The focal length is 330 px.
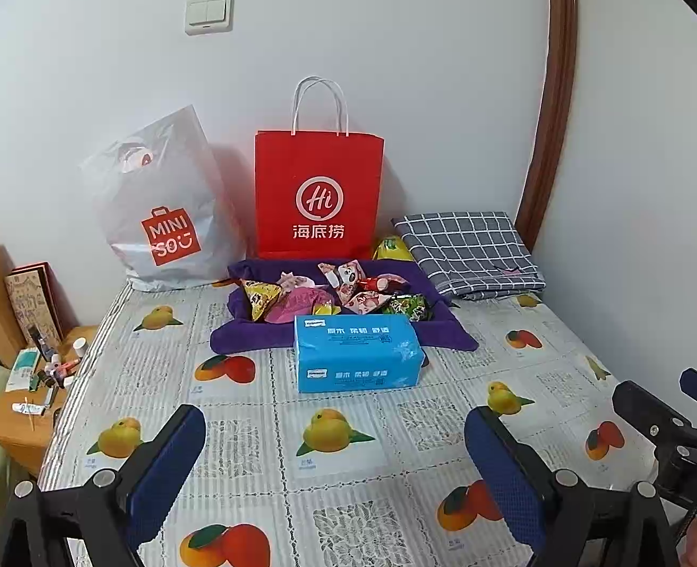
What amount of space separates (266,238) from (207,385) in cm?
30.9

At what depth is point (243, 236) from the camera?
2.009 feet

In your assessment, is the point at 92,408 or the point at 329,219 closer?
the point at 92,408

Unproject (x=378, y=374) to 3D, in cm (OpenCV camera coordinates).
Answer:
(3.7, 11.1, 39.1)

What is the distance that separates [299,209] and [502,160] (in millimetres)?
535

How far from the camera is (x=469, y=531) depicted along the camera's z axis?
0.777ft

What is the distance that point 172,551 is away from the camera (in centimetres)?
18.7

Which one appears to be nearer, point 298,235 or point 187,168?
point 187,168

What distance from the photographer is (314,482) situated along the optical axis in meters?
0.279

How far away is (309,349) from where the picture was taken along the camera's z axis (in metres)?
0.375

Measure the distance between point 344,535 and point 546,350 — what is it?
0.464 metres

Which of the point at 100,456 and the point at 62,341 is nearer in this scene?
the point at 100,456

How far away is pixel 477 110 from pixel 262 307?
639 millimetres

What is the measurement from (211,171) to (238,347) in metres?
0.301

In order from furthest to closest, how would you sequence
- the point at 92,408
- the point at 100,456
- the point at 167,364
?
the point at 167,364
the point at 92,408
the point at 100,456

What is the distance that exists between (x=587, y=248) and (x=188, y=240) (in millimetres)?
862

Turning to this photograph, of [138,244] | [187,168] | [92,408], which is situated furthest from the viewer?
[138,244]

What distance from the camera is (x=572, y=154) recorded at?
0.642m

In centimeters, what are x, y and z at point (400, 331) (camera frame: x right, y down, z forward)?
(6.7, 6.1, 41.8)

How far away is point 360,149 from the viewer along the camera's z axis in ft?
1.804

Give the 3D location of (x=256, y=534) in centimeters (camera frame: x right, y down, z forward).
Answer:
(-8.1, 22.2, 22.3)

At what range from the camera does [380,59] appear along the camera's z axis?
552 mm

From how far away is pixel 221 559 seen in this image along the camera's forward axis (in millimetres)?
193
